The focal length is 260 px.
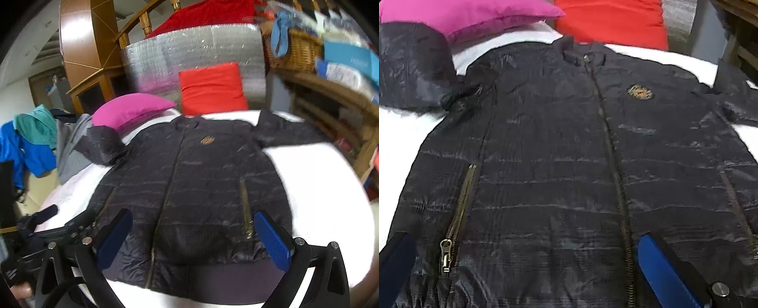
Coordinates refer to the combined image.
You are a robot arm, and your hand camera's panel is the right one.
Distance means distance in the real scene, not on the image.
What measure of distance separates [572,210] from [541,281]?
7.2 cm

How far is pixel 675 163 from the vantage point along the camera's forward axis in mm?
295

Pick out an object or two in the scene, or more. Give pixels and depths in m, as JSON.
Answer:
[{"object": "red pillow", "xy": [611, 2], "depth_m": 0.741}, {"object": "pink pillow", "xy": [462, 7], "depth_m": 0.402}, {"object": "dark navy zip-up jacket", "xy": [568, 164], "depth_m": 0.273}]

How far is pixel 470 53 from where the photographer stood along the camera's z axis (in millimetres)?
494

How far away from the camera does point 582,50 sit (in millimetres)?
510

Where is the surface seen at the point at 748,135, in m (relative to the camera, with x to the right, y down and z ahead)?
(0.340, -0.036, 0.404)

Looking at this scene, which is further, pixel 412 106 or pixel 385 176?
pixel 412 106

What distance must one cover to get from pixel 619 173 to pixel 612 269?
105 millimetres

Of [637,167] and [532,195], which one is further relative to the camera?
[637,167]

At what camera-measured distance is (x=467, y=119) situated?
31.7 cm

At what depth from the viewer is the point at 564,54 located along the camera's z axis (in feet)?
1.581

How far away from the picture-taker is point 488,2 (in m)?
0.432

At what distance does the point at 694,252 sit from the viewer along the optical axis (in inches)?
8.22

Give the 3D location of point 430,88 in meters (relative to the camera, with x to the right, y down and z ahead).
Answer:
(-0.189, -0.093, 0.319)

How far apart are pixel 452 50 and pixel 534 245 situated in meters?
0.469

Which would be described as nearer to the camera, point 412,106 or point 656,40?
point 412,106

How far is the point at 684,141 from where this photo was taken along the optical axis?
0.330 meters

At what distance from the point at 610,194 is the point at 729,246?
5.49 inches
